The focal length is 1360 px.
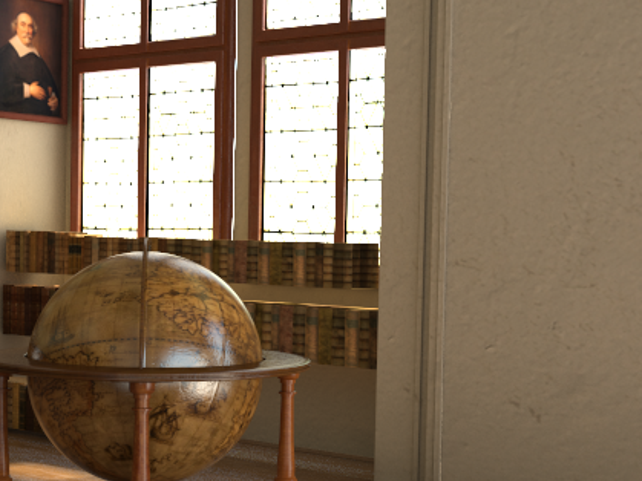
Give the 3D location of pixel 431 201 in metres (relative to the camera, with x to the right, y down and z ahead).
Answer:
(0.62, -0.22, 7.67)

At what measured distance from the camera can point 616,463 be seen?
6.82 m

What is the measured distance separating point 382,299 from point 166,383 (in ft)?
10.4

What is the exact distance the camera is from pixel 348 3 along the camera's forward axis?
9115 millimetres

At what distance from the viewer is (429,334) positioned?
756cm

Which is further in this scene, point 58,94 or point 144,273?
point 58,94

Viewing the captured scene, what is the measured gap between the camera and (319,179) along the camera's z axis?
934cm

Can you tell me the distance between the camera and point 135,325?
487cm

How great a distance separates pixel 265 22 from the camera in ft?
31.7

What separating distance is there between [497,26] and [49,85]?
471cm

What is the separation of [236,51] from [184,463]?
17.5ft

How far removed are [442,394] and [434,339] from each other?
31 centimetres

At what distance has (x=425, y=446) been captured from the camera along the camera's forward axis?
7.67m

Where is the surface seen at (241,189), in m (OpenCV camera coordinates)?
(-0.57, -0.37, 9.82)

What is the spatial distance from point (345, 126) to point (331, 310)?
4.48 ft

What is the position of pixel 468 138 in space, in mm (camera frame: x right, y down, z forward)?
(800, -551, 7421)

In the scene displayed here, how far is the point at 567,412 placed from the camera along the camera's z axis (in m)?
7.00

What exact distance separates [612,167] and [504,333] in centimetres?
106

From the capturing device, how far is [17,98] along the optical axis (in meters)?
10.6

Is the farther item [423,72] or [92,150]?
[92,150]

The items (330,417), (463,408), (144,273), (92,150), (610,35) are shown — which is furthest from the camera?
(92,150)

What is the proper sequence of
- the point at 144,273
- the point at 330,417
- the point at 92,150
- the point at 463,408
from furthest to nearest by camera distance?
1. the point at 92,150
2. the point at 330,417
3. the point at 463,408
4. the point at 144,273
